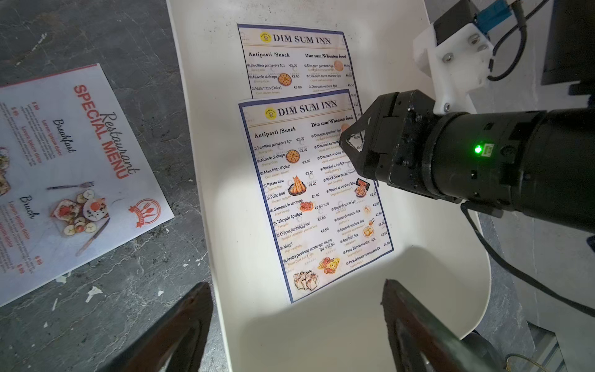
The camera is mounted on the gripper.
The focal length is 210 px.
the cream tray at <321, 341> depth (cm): 19.1
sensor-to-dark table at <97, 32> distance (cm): 18.4
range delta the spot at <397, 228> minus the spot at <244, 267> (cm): 7.1
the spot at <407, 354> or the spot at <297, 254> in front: spot at <407, 354>
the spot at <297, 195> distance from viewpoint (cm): 22.7
